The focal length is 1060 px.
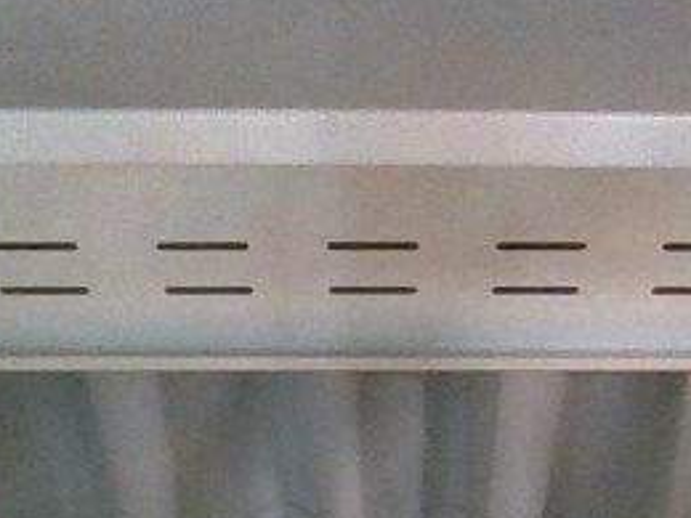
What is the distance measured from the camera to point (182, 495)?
0.75 metres

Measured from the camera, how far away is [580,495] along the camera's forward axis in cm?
76.1

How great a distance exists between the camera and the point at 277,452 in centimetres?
77.2

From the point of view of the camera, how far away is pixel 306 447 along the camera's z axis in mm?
759

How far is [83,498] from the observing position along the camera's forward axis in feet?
2.49
